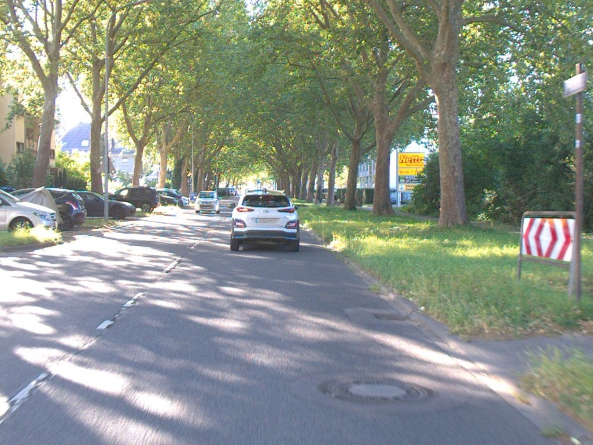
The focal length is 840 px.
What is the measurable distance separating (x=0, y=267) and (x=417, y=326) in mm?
9230

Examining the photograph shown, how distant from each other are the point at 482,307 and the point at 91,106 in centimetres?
4724

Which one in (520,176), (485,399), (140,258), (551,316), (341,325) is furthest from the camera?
(520,176)

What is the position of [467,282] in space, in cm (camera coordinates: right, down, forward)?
(253, 84, 1254)

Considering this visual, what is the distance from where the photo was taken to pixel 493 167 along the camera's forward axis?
1745 inches

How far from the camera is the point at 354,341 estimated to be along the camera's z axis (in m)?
9.09

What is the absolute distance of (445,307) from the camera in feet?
35.7

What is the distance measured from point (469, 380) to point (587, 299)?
11.4 ft

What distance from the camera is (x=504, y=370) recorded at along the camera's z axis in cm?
775

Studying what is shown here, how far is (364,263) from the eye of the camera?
17.5 m

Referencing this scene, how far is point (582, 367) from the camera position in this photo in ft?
22.9

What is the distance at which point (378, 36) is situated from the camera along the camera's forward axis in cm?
3233

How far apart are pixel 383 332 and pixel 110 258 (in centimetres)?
1054

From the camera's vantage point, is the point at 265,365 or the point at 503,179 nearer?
the point at 265,365

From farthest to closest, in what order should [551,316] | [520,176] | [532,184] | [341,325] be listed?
[520,176]
[532,184]
[341,325]
[551,316]

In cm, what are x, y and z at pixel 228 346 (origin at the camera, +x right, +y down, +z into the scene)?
(-71, 122, 867)

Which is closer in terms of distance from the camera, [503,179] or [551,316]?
[551,316]

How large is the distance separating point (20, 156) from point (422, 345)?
57.8 m

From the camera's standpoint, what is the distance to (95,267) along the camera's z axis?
54.5 ft

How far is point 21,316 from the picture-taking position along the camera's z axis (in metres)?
10.2

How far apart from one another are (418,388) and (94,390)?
8.64 ft

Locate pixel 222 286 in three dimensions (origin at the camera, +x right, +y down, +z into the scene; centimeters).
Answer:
(-123, 101, 1395)

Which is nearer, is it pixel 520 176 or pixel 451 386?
pixel 451 386
